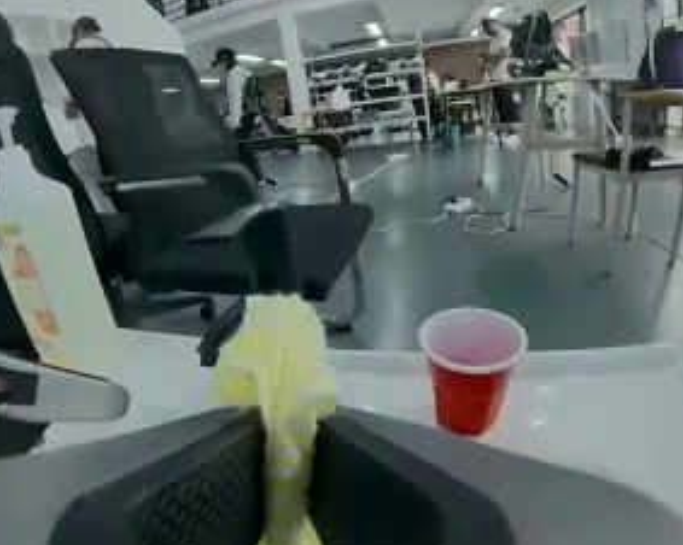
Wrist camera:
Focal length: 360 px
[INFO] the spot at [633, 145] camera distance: 1119 millimeters
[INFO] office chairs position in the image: [179, 174]
